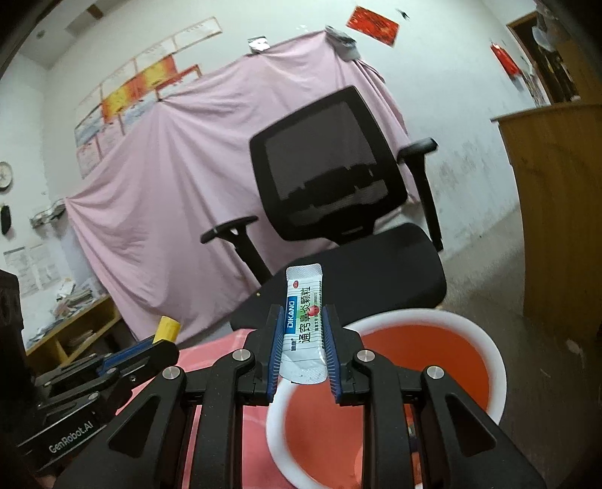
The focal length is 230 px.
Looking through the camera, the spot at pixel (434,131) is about 106.1 cm away.
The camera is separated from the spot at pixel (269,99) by 95.3 cm.
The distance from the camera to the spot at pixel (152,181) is 95.1 cm.
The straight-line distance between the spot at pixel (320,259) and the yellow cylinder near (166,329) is 55.9 cm.
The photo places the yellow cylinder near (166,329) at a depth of 13.0 cm.
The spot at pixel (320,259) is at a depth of 66.8 cm.
